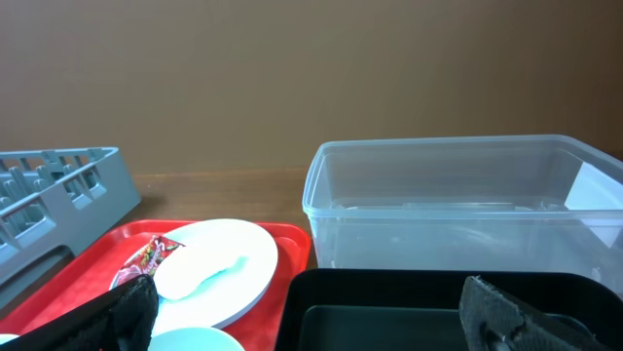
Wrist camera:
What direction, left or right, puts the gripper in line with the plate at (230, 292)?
Left.
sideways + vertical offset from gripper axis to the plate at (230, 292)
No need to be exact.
Left: 3 inches, down: 7 inches.
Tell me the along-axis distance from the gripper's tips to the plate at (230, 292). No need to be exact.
7 inches.
